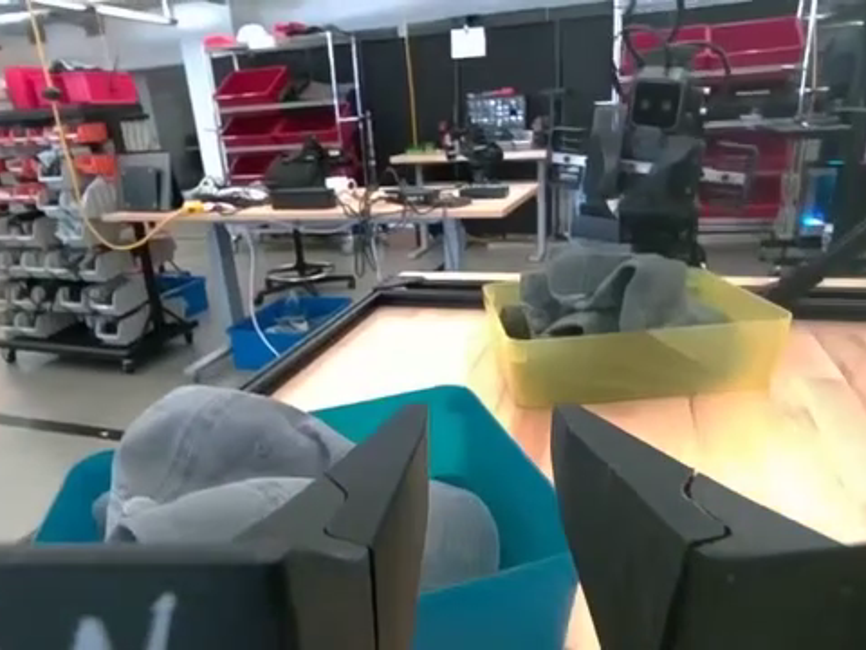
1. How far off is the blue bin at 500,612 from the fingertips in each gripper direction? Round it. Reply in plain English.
About 2 cm right, 15 cm down and 10 cm forward.
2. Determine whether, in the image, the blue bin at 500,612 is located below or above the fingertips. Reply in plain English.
The blue bin at 500,612 appears below the fingertips in the image.
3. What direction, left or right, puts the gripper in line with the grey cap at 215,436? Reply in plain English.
Should be left.
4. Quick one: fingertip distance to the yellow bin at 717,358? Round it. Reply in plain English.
Estimated at 43 cm.
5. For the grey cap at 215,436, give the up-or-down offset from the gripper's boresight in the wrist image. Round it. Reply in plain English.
Nudge it 10 cm down.
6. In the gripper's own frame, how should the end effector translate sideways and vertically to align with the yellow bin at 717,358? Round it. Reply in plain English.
In gripper coordinates, pointing the fingers straight at the yellow bin at 717,358 calls for a shift of 22 cm right and 13 cm down.
